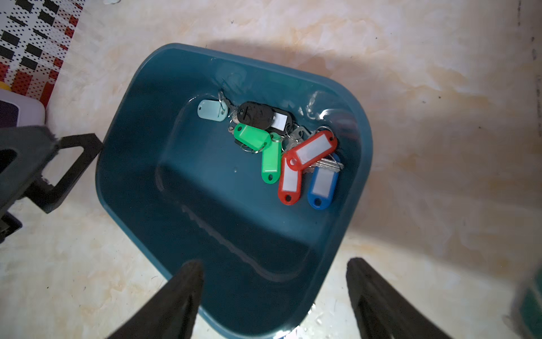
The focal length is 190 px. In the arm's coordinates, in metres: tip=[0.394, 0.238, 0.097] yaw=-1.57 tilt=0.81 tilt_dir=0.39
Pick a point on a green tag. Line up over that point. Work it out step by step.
Green tag: at (271, 152)
Going straight down, the gripper lands at: (307, 253)
Offset right in the image ≈ -0.030 m
Offset up in the image ≈ 0.087 m
Image right, in the arm's axes = (cos(yaw), sin(yaw)) = (cos(-1.57), sin(-1.57)) = (0.001, -1.000)
Image up, in the arm's axes = (-sin(yaw), cos(yaw)) = (1.000, 0.001)
Move = offset right × image right + offset up × image up = -0.030 × (0.001, -1.000) + 0.087 × (1.000, 0.001) = (0.087, 0.030) m
Goal = tip + move = (0.394, 0.238) + (0.087, 0.030) = (0.481, 0.268) m
Length of the move = √(0.087² + 0.030²) = 0.092 m
Lined up to begin with (within 0.02 m)? 0.092 ≥ 0.02, so no
